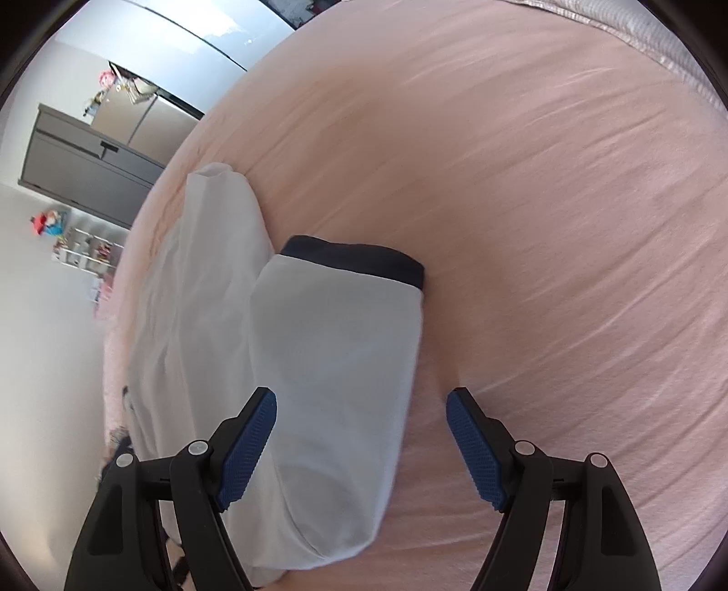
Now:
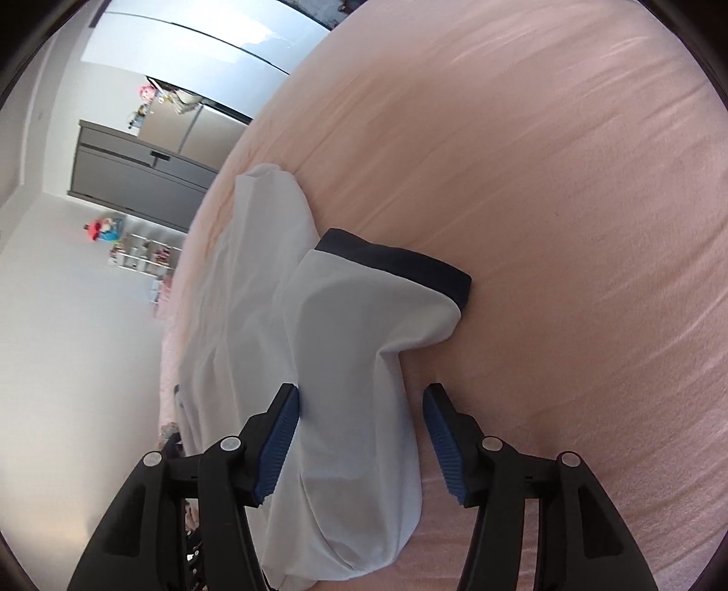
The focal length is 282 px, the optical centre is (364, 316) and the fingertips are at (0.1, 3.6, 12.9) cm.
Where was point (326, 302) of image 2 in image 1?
[293, 304]
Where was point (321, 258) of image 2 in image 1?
[286, 263]
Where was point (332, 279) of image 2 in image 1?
[298, 282]
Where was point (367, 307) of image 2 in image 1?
[334, 307]
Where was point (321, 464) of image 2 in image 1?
[295, 454]
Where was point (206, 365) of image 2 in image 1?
[157, 365]
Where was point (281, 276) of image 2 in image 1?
[234, 275]
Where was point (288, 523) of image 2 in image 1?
[249, 515]
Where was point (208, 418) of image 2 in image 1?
[161, 419]
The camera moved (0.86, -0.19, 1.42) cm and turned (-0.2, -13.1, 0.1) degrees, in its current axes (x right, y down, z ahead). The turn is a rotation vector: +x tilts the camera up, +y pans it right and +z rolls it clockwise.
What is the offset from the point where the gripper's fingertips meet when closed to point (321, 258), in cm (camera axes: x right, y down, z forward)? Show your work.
Match in image 1: (286, 263)
Lens distortion: too large to triangulate
Depth: about 12.9 cm
Right of the camera = (x - centre x) * depth / focal length = (321 - 364) * 12.9 / 282 = -2.0 cm
Down from the camera = (y - centre y) * depth / focal length = (258 - 316) * 12.9 / 282 = -2.7 cm
Offset = (right, down, depth) - fingertips = (-2.0, -2.7, 12.9) - (0.1, 3.6, 12.9) = (-2.1, -6.3, 0.0) cm
Between the fingers? no
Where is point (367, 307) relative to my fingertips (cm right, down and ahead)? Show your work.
Match in image 1: (334, 307)
Lens distortion: too large to triangulate
Depth: about 11.4 cm
Right of the camera = (x - centre x) * depth / focal length = (367 - 364) * 11.4 / 282 = 0.1 cm
Down from the camera = (y - centre y) * depth / focal length = (307 - 316) * 11.4 / 282 = -0.4 cm
Offset = (right, down, depth) - fingertips = (0.1, -0.4, 11.4) - (0.1, 3.6, 12.9) = (0.0, -4.0, -1.5) cm
Between the fingers? no
